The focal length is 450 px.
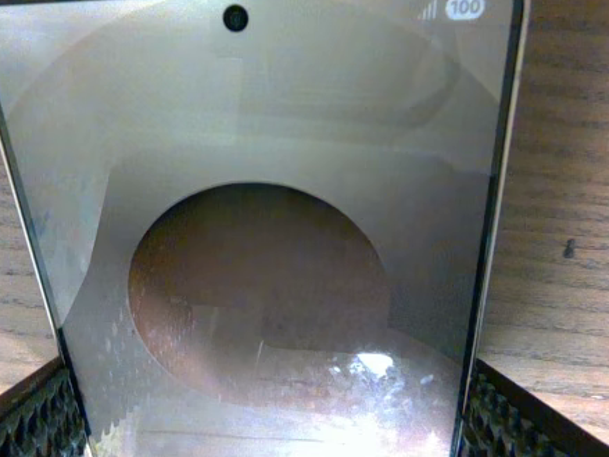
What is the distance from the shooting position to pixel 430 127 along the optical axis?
0.071 meters

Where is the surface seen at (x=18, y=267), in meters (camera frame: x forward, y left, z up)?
(0.083, 0.055, -0.007)

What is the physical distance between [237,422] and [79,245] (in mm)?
48

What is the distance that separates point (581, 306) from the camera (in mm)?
90

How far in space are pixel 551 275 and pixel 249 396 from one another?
63 millimetres

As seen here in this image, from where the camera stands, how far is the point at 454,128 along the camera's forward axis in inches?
2.79

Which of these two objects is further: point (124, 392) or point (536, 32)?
point (124, 392)

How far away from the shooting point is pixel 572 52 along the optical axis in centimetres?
7.1

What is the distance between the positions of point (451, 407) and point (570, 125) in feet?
0.188

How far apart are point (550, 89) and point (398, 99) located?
0.082ft

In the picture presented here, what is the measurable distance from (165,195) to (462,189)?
0.161 ft

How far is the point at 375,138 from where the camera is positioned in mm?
71

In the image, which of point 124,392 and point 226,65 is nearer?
point 226,65

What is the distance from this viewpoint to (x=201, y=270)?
8.0 centimetres

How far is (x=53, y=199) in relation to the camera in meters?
0.074

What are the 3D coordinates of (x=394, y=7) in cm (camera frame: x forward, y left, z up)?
(6.4, -1.3, 3.1)

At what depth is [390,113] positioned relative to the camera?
7.0cm

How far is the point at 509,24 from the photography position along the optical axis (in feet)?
0.214

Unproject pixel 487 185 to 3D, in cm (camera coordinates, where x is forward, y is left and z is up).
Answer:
(7.5, -3.0, 0.7)

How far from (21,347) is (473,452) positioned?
96 mm
